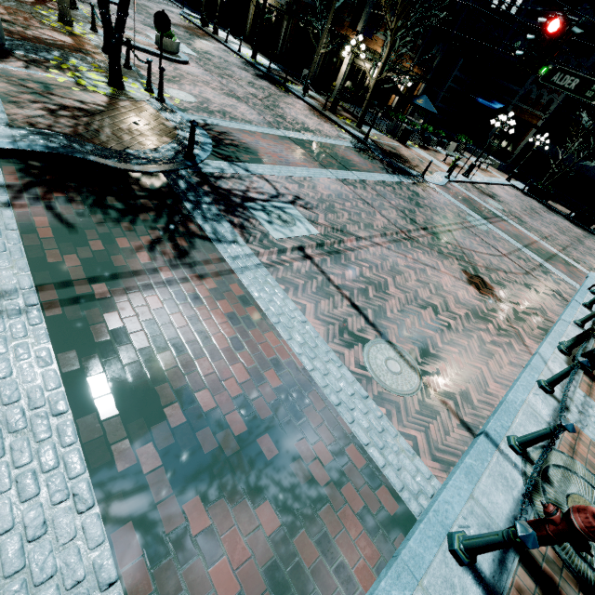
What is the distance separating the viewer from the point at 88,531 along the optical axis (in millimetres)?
2305

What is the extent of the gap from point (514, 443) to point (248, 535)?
3.87m

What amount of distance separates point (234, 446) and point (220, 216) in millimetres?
4429

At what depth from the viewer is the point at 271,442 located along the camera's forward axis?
3258 mm

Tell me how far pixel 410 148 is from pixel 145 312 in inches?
791

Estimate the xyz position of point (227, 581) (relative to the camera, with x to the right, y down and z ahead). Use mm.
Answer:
(-562, 2273, 2381)

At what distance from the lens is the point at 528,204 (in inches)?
804

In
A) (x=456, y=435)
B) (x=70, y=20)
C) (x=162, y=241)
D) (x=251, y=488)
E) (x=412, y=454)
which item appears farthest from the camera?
(x=70, y=20)

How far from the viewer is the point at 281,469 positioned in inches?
122

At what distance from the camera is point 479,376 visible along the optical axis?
538cm

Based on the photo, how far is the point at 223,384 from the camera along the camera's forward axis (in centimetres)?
353

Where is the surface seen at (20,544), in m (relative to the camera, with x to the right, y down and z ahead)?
(-1.99, 1.78, 2.14)

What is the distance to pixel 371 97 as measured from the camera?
1600cm

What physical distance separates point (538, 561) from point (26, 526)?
4.96 metres

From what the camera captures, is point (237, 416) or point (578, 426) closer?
point (237, 416)

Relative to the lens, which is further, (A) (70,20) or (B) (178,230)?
(A) (70,20)

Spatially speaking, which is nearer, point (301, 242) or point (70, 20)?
point (301, 242)

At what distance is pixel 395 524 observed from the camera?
3.12 metres

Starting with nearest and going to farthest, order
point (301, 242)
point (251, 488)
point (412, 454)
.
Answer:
point (251, 488)
point (412, 454)
point (301, 242)

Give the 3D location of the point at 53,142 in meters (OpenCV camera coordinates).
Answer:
(-4.53, -2.87, 5.52)

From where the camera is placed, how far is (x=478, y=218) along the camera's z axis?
1315cm

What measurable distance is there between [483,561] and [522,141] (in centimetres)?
3471

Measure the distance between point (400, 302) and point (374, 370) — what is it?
2.12m
